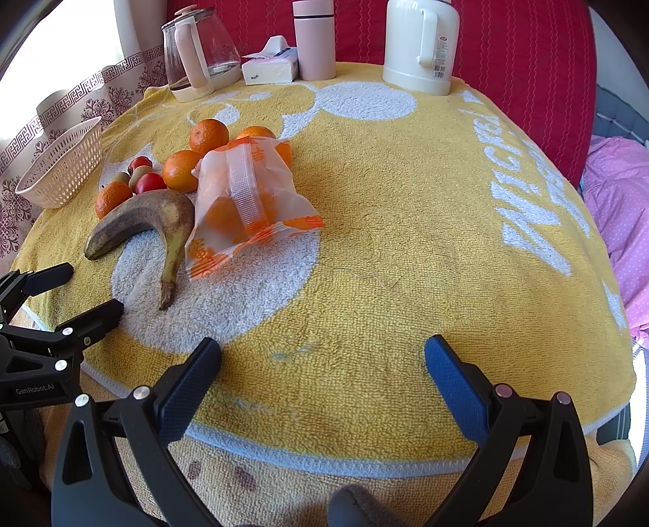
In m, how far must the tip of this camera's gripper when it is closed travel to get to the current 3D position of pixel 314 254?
0.045

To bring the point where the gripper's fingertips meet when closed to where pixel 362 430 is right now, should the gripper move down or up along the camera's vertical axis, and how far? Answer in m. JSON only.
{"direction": "down", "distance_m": 0.031}

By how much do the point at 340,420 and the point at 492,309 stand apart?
0.098 m

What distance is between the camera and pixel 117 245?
0.152m

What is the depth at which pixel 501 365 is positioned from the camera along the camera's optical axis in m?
0.096

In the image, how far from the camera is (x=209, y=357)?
0.093 metres

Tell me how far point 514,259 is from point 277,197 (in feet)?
0.503

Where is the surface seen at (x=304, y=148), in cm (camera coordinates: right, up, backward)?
(-1.6, 10.5, -20.1)

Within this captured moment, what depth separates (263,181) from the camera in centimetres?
11.7

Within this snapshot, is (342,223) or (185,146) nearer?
(342,223)

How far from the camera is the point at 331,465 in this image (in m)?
0.077

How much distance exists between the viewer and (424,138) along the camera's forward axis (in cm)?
21.1

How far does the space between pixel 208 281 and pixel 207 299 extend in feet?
0.038

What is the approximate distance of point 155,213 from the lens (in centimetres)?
13.8

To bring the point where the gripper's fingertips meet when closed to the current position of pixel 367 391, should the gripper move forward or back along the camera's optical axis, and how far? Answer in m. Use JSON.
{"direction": "back", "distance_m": 0.033}

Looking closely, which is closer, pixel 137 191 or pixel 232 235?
pixel 232 235

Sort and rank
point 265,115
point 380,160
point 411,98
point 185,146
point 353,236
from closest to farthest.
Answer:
point 353,236 < point 380,160 < point 185,146 < point 265,115 < point 411,98

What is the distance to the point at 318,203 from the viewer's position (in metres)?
0.161

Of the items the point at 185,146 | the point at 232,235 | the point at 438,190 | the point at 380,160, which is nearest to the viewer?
the point at 232,235

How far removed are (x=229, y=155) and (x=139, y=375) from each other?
0.130 meters

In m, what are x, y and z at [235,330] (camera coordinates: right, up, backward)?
(-0.043, -0.031, -0.114)

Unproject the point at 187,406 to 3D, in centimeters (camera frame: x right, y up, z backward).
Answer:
(-4.8, -5.0, -6.9)

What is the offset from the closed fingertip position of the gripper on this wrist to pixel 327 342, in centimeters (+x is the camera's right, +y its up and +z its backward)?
(0.1, 0.2, 1.9)

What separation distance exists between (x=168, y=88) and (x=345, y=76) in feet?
1.261

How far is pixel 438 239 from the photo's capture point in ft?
0.465

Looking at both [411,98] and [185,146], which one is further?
[411,98]

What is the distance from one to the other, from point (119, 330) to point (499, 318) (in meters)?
0.221
